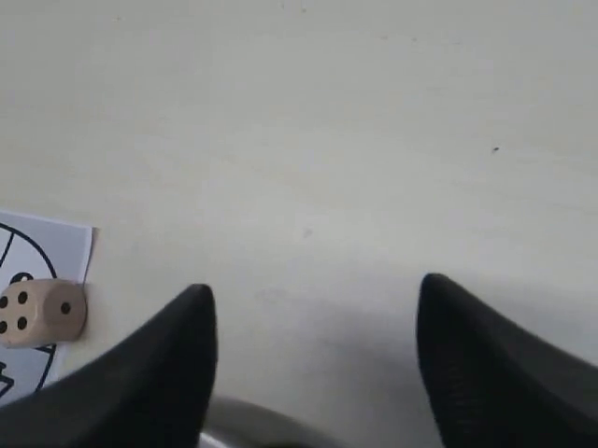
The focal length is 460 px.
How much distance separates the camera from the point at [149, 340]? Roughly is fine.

Looks like 9 centimeters.

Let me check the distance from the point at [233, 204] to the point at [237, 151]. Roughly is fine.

Roughly 3 centimeters.

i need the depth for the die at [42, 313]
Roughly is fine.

Depth: 20 centimeters.

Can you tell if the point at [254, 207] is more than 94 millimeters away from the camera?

Yes.

